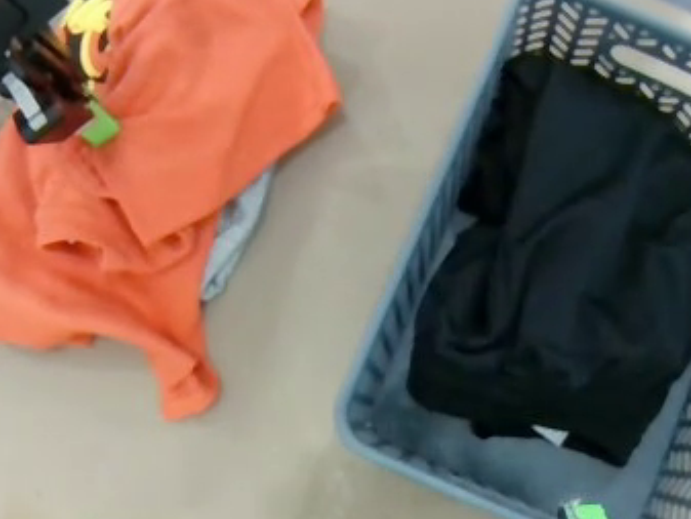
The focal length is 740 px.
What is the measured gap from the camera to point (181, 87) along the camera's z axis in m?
0.482

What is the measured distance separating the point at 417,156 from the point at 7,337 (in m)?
0.317

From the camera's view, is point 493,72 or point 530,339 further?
point 493,72

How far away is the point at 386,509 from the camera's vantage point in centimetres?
47.5

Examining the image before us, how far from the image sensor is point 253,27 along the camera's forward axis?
0.504 m

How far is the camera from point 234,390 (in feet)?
1.646

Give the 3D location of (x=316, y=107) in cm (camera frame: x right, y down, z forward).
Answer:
(-2.0, -10.5, 50.9)

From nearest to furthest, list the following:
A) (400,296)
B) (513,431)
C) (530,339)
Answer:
(530,339) → (400,296) → (513,431)

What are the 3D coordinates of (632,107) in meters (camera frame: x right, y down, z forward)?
(0.177, -0.098, 0.438)

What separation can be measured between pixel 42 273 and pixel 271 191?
0.172m

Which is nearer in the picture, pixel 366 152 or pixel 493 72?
pixel 493 72

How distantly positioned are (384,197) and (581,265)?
0.179 metres

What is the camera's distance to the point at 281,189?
534 mm

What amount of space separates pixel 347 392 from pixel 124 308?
189 mm

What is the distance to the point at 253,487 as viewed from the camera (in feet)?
1.591

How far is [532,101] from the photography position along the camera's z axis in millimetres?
439

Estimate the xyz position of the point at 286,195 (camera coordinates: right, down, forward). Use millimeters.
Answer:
(-42, -46, 533)

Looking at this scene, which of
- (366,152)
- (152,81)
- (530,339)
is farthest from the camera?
(366,152)

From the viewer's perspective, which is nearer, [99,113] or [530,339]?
[530,339]

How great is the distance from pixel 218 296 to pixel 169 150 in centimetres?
11.0

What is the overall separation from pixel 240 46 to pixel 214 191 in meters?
0.105

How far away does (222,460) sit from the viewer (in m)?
0.491

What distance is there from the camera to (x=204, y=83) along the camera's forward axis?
48.6 centimetres
